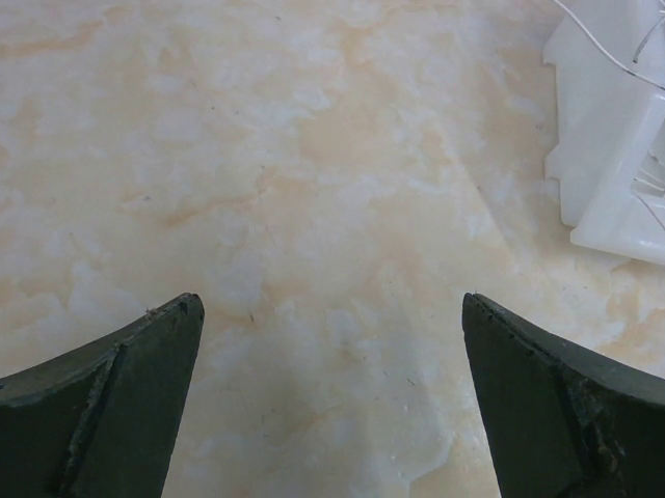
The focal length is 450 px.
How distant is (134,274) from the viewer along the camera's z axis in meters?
0.20

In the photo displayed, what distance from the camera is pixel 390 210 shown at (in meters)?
0.23

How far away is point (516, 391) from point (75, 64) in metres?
0.26

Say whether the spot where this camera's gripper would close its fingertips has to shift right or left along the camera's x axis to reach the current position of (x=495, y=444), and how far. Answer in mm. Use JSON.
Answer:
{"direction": "right", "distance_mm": 44}

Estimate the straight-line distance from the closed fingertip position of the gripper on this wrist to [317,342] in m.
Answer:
0.05

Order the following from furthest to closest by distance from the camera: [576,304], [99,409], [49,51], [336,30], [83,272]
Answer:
[336,30] > [49,51] > [576,304] > [83,272] > [99,409]

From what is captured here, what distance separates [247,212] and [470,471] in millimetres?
150

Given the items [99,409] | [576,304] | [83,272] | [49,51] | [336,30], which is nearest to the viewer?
[99,409]

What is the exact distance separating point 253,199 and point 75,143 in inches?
3.66

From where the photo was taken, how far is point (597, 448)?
0.242ft

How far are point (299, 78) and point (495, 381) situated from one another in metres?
0.20

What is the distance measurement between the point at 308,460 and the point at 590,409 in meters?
0.13

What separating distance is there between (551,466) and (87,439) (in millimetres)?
89

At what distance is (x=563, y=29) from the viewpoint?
0.889ft

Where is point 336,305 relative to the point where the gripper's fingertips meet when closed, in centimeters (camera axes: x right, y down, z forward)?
(0.2, 0.6, 5.5)

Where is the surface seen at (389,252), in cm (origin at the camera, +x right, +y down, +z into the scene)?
(2.7, 0.2, 21.8)

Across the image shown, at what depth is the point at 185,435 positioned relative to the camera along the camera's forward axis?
174 mm

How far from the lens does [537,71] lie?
0.29 metres

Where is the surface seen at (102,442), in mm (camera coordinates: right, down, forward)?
(-45, 38, 86)

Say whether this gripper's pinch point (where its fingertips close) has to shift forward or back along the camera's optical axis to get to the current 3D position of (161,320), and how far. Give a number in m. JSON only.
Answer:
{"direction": "back", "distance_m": 0.032}

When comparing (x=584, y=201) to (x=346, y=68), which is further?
(x=346, y=68)

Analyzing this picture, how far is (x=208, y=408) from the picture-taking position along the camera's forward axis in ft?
0.59

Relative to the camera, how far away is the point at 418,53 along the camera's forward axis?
10.95 inches

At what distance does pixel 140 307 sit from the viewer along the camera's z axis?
0.629 feet

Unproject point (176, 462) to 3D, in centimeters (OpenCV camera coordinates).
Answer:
(-6.0, 8.1, 16.9)

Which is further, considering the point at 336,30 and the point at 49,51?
the point at 336,30

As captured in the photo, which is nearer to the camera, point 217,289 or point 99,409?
point 99,409
